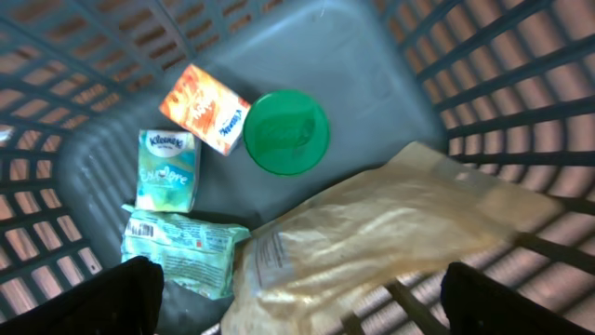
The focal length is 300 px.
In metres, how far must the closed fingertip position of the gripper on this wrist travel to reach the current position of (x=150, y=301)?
0.048

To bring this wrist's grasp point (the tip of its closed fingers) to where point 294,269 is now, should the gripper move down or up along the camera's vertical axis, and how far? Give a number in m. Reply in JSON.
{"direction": "down", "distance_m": 0.038}

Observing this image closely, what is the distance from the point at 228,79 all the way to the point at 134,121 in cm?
10.4

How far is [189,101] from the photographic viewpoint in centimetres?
27.9

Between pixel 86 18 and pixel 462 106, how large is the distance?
294 millimetres

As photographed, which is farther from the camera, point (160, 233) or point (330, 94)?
point (330, 94)

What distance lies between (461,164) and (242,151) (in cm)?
20.5

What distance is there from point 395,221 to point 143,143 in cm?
22.9

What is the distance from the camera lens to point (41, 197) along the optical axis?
26.6 centimetres

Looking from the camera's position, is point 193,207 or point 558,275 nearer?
point 558,275

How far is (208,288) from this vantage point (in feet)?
0.878

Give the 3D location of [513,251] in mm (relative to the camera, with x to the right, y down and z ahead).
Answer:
(117, 45, 163)

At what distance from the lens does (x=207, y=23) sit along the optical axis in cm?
26.2

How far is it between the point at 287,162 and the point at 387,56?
17.5 centimetres

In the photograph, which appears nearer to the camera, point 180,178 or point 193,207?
point 180,178

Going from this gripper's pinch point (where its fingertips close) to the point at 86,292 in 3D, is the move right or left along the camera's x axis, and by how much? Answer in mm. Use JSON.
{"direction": "left", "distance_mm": 48}

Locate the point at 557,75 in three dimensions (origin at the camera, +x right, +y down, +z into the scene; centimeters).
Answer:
(15.8, -5.6, 18.3)

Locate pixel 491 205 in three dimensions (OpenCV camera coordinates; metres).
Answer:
(0.129, 0.025, 0.200)

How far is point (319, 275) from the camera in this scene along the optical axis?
0.672 feet

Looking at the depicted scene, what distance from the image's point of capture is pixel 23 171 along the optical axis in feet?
0.846

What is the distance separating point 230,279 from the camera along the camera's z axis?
271mm

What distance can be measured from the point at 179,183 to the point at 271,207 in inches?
3.60

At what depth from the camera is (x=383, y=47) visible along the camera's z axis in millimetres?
314

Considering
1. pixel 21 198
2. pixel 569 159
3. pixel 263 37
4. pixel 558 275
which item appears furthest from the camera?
pixel 263 37

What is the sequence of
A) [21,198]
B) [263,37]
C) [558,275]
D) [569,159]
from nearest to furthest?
1. [558,275]
2. [569,159]
3. [21,198]
4. [263,37]

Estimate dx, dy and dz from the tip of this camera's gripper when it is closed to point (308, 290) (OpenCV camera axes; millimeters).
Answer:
(7, 47, 103)

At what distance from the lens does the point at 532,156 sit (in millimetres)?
212
